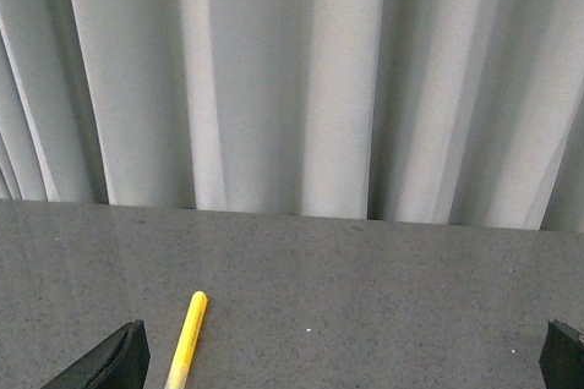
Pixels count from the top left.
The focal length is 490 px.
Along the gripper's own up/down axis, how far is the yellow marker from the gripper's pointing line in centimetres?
Nudge it 23.0 cm down.

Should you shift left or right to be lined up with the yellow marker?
Left for the yellow marker.

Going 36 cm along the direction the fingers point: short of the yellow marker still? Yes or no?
no

